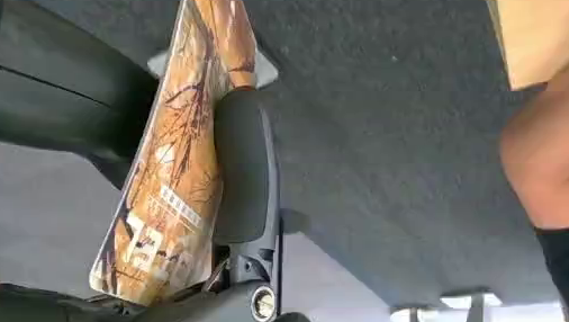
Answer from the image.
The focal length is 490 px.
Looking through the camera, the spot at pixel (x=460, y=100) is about 6 ft away.
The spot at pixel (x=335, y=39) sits 5 ft from the camera.
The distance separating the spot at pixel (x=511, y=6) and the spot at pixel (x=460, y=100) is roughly 4 ft.
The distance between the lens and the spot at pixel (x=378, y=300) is 11 ft.
